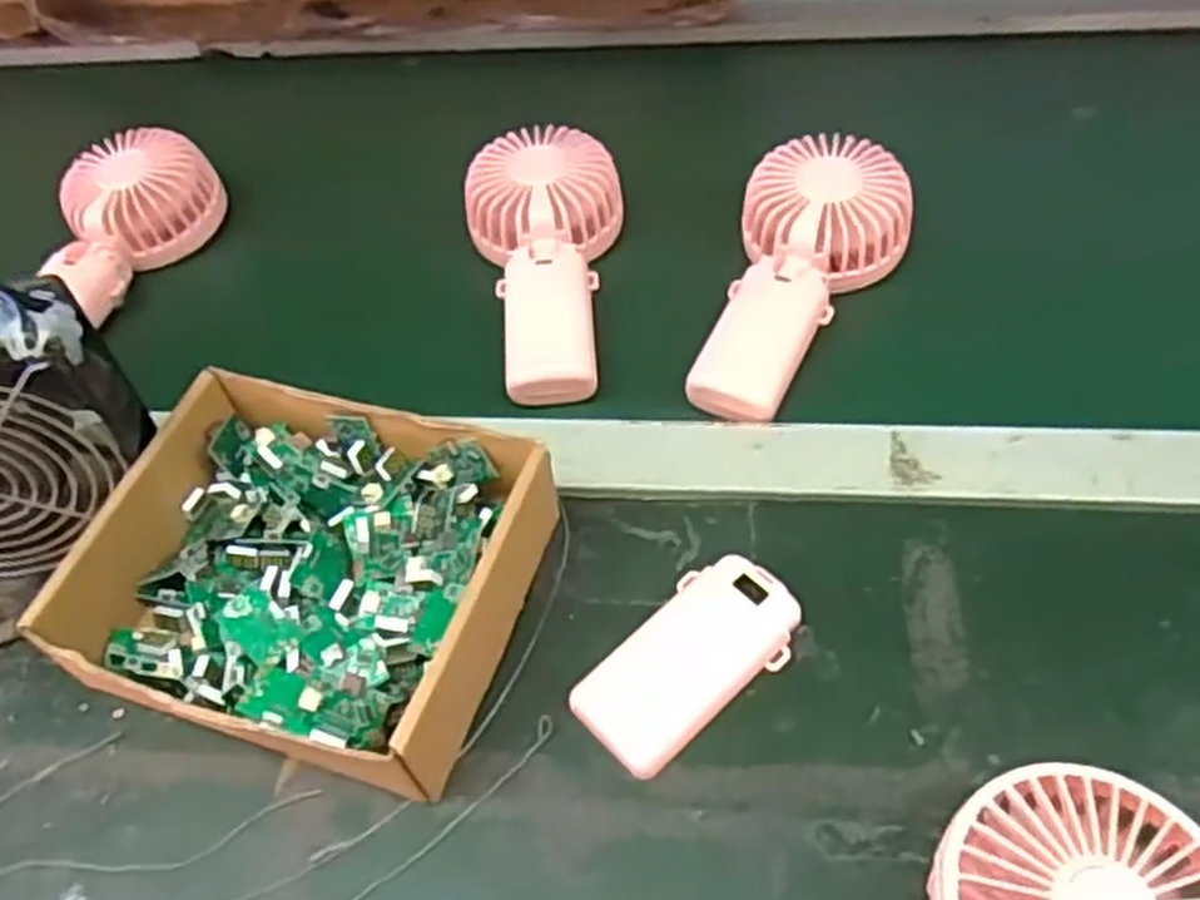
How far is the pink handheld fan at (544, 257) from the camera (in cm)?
51.0
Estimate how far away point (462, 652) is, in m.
0.365
